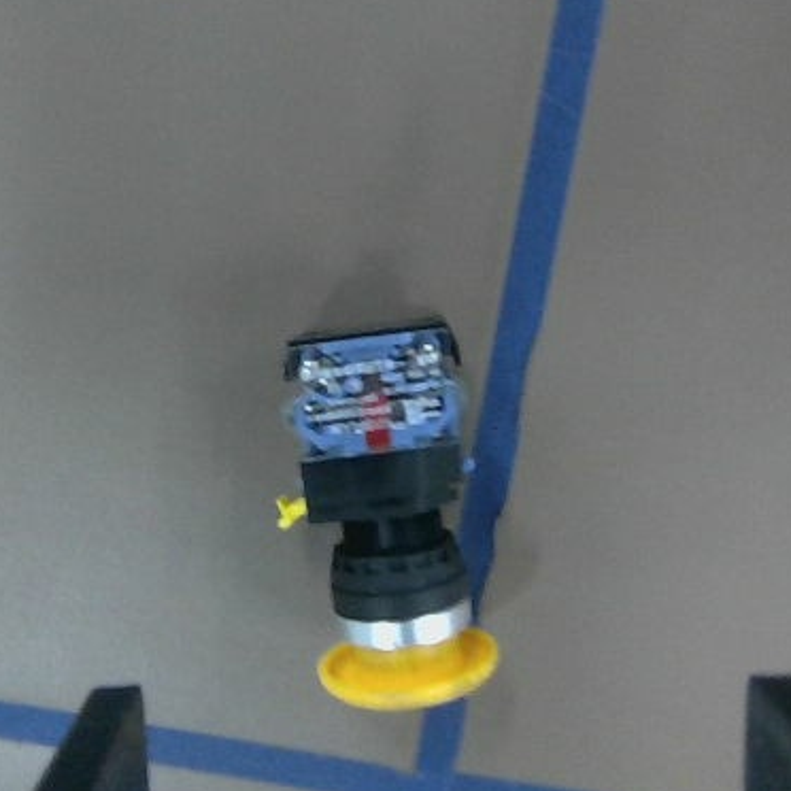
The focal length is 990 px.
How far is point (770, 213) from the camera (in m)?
0.213
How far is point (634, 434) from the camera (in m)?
0.220
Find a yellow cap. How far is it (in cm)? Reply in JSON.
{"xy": [419, 675], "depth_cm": 19.8}
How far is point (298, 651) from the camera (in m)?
0.231
